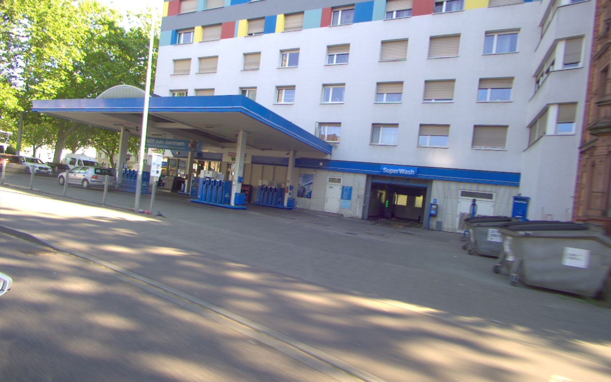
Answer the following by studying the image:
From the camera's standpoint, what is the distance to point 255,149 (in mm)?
25854

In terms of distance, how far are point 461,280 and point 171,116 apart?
15.4 meters

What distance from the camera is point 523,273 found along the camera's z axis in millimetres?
6618

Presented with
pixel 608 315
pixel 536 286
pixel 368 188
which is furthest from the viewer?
pixel 368 188

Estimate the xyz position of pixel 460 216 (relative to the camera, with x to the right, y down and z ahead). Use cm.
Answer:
(962, 104, 1962)

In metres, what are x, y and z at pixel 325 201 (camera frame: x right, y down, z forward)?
(1.39, 0.16, 23.35)

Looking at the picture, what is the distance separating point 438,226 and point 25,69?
4101 centimetres

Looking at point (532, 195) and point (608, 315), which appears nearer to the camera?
point (608, 315)

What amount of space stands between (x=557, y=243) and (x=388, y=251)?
425cm

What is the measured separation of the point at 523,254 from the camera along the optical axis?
263 inches

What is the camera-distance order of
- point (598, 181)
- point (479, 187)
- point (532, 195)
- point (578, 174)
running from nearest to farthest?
point (598, 181)
point (578, 174)
point (532, 195)
point (479, 187)

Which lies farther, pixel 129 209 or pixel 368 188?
pixel 368 188

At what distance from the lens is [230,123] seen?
1636cm

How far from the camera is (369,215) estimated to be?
2529 centimetres

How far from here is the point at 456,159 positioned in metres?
19.7

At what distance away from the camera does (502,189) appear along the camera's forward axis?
738 inches

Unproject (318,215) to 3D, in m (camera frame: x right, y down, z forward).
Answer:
(0.75, 1.02, 21.06)

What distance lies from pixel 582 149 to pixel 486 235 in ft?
22.0

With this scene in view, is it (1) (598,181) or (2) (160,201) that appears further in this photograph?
(2) (160,201)

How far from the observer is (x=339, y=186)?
2298 cm

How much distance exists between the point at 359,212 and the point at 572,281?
1622cm

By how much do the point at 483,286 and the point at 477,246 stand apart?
5444 millimetres

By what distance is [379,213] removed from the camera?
95.0 feet
